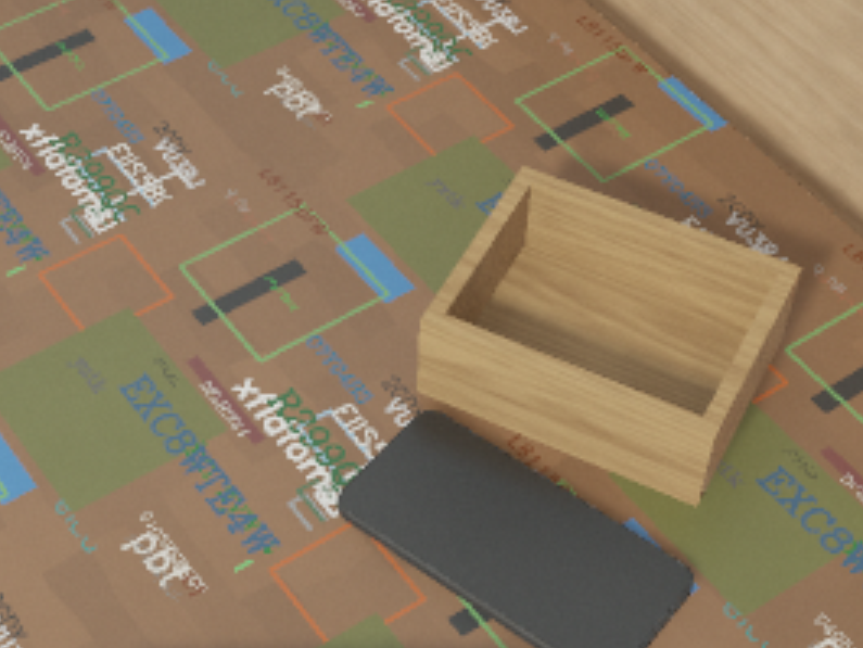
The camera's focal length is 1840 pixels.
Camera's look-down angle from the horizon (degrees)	50
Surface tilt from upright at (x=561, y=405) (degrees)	0
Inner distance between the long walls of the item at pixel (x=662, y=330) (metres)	0.10
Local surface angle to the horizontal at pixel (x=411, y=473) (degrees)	0
